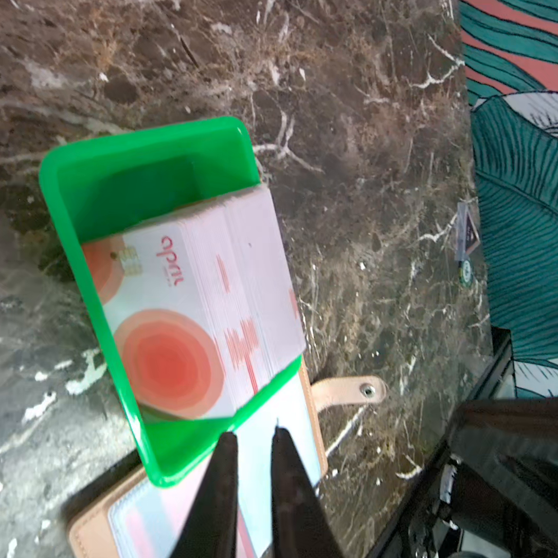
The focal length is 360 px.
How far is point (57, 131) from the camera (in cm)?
15.6
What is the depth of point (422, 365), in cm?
38.1
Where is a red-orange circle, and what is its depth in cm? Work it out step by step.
Position in the image: (168, 351)
Edge pixels: (154, 309), (191, 417)
Size in pixels = √((191 - 154)² + (417 - 309)²) = 114 px
True size ≈ 5.1 cm
Depth = focal length × true size / size in pixels = 360 × 5.1 / 114 = 16.1 cm
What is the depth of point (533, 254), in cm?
53.1
